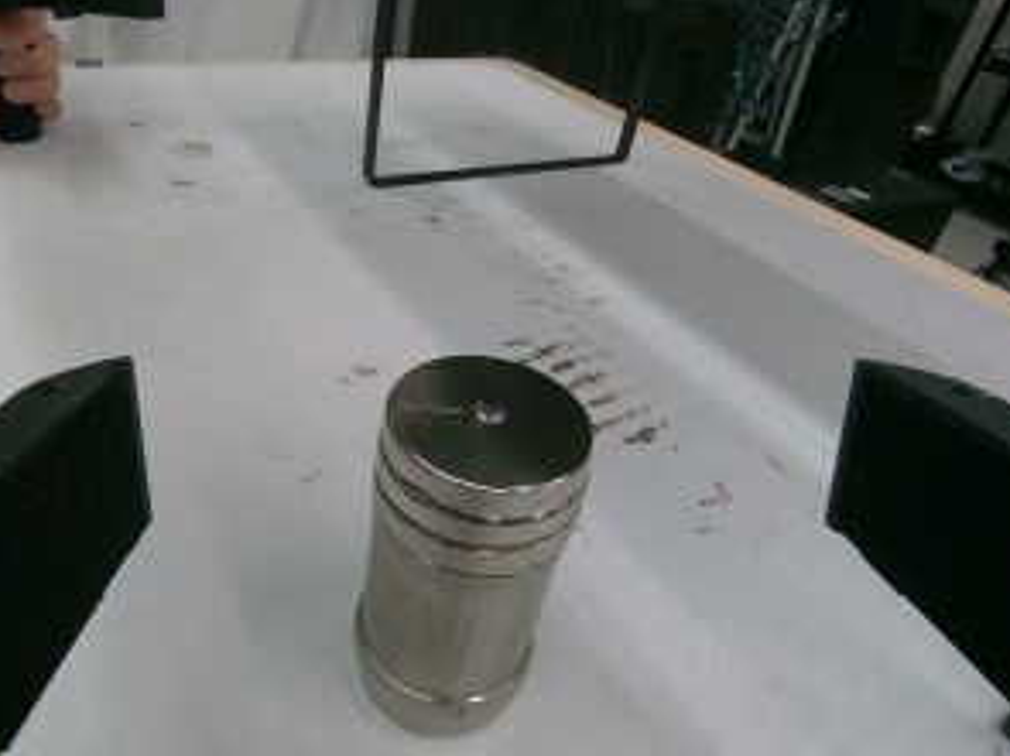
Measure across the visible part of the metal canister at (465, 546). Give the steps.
Actual span: about 3.6 cm
Opposite edges: (372, 528), (553, 564)
Span in pixels = sqrt((553 - 372)^2 + (564 - 528)^2) = 185 px
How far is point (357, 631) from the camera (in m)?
0.175
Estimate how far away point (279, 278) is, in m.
0.330
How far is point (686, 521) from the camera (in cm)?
23.5
